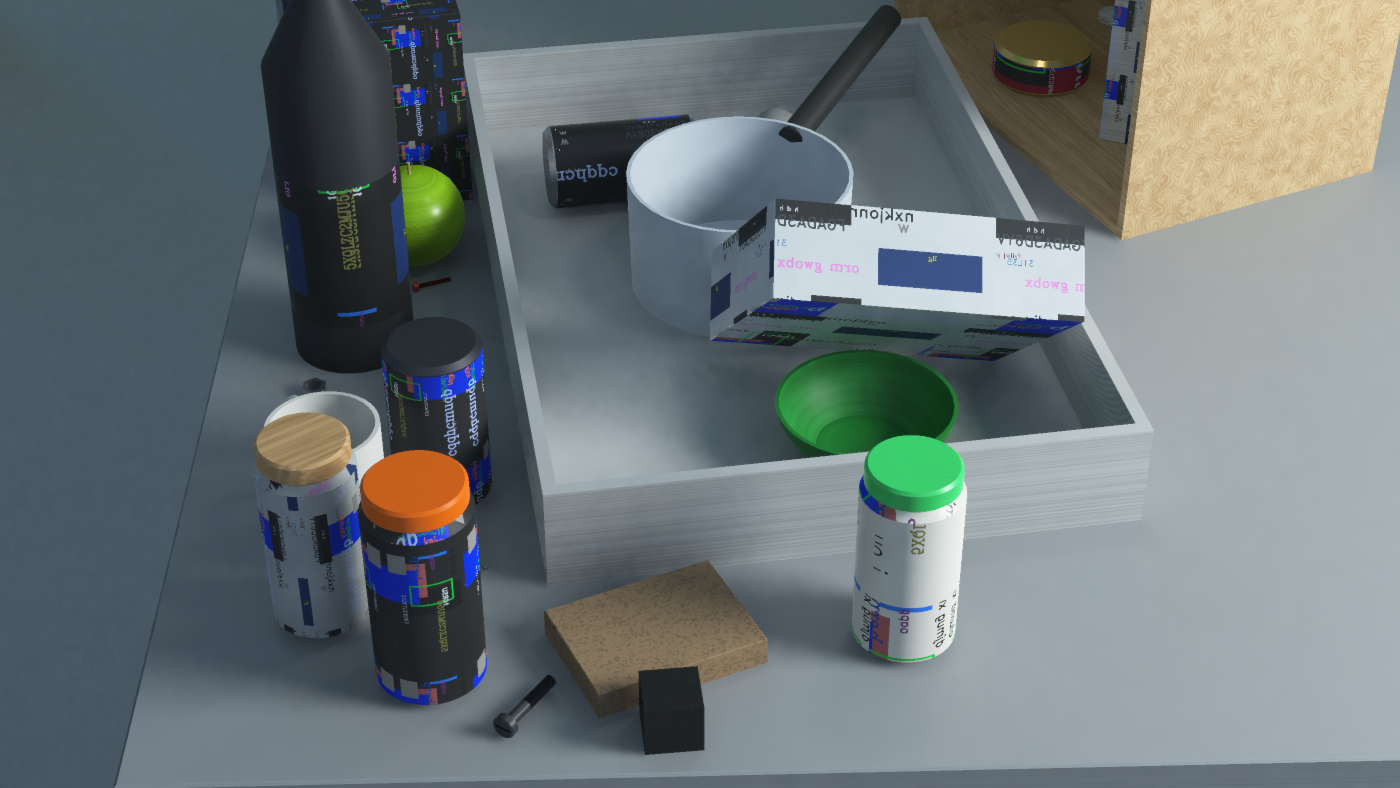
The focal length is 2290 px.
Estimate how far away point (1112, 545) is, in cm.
151.6
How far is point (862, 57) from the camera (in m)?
1.833
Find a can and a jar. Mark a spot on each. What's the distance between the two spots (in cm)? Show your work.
Can: at (439, 394), depth: about 147.9 cm
Jar: at (311, 524), depth: about 138.1 cm
Gap in the image plane: about 10.2 cm
Depth gap = 147.9 - 138.1 = 9.8 cm
Straight-line distance = sqrt(gap in the image plane^2 + depth gap^2) = sqrt(10.2^2 + 9.8^2) = 14.1 cm
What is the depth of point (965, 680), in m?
1.412
